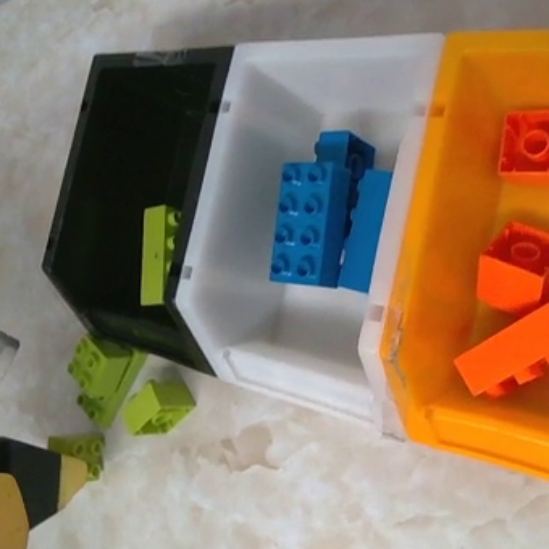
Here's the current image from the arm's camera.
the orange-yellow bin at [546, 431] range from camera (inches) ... 10.2
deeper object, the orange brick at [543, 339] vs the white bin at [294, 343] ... white bin
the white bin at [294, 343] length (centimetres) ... 18.3
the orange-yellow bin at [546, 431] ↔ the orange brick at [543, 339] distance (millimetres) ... 39
